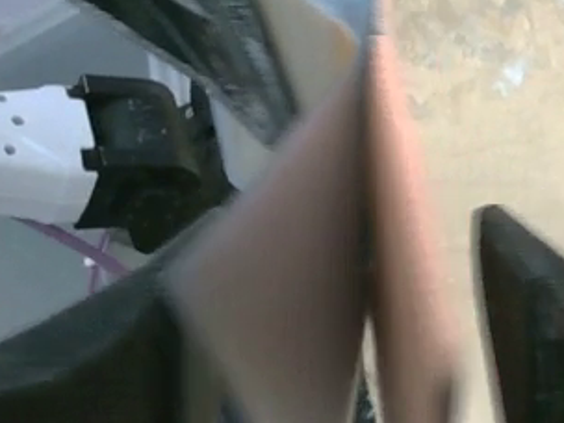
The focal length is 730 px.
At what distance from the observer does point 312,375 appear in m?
0.124

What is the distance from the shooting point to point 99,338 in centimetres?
8.5

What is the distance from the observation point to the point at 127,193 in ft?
1.384

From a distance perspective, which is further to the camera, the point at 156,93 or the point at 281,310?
the point at 156,93

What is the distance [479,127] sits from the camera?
1.515 feet

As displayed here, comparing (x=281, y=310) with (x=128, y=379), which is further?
(x=281, y=310)

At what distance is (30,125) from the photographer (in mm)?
395

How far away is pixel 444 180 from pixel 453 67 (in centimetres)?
8.1

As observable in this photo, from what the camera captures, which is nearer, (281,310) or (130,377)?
(130,377)

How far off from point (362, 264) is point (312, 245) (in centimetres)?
1.6

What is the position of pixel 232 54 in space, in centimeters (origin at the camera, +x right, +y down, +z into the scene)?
(-1.0, -3.3, 15.2)

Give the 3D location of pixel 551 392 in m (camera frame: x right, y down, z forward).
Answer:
(0.027, 0.018, 0.071)

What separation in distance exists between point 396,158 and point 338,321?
3.1 cm

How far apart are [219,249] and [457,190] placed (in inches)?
14.75

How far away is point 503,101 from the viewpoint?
458mm

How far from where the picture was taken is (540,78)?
1.471 feet

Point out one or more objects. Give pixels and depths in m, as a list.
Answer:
- grey sheet (282, 334): 0.115 m

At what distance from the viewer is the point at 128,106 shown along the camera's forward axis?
0.431 m
